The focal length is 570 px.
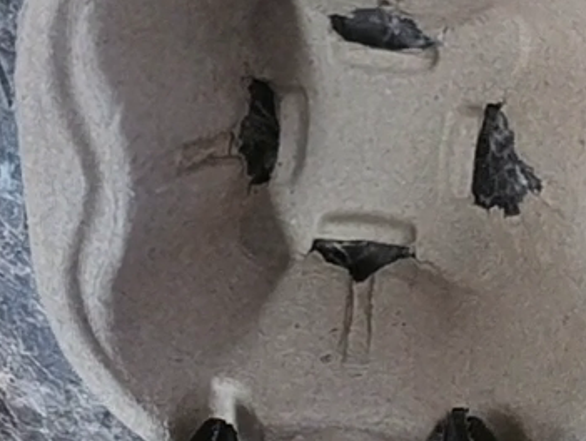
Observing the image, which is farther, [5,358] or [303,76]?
[5,358]

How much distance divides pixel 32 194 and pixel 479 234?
0.284 ft

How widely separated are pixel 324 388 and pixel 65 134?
0.059 metres

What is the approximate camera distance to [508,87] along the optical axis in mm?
106

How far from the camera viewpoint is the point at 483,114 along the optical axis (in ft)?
0.355

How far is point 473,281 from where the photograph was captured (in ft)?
0.383

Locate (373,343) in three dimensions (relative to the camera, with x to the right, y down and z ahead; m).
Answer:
(0.015, 0.023, 0.105)

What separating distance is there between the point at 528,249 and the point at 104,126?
0.262ft

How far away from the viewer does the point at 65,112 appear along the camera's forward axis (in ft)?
0.243

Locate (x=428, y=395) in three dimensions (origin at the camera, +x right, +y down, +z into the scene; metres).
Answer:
(0.023, 0.031, 0.096)

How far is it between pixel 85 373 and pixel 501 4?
0.094m

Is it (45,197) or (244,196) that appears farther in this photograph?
(244,196)

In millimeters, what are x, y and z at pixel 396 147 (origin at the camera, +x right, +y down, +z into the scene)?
(21, -15, 114)

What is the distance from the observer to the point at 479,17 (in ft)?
0.324

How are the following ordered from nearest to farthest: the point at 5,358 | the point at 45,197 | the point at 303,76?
the point at 45,197 < the point at 303,76 < the point at 5,358

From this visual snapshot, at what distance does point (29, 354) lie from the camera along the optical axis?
0.475 ft

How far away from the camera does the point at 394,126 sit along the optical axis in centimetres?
11.2

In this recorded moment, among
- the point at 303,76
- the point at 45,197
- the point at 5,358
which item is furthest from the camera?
the point at 5,358

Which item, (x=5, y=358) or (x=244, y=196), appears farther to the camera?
(x=5, y=358)

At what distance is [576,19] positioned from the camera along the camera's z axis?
76 millimetres

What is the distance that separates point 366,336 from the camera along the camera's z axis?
0.106 m

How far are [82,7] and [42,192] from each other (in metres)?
0.027

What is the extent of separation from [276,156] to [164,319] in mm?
41
